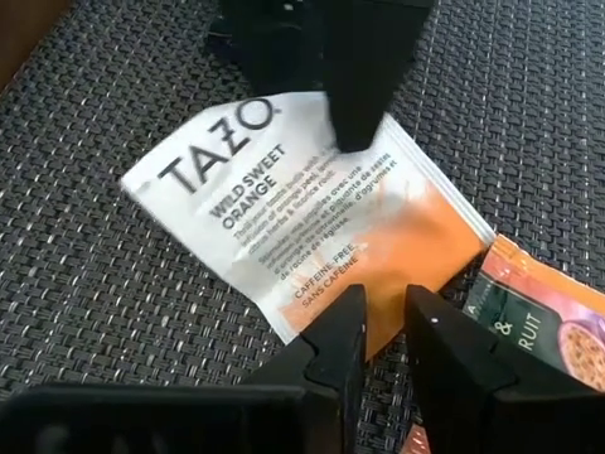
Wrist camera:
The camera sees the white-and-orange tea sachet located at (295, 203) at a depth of 10 centimetres.
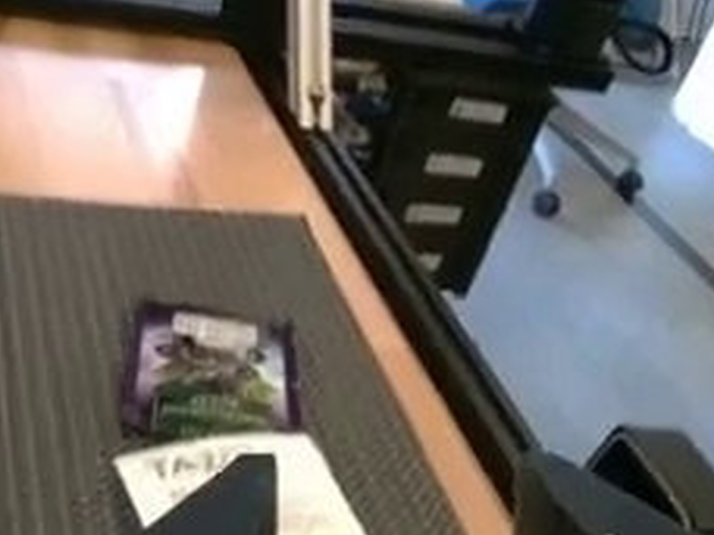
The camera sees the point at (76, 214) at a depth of 44 centimetres.
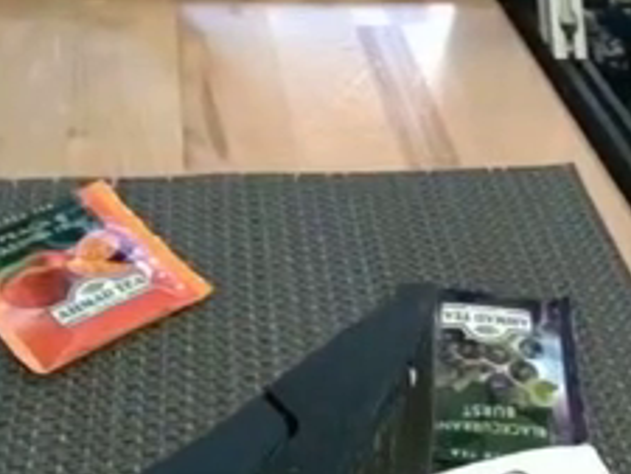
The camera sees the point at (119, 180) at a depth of 39 centimetres.
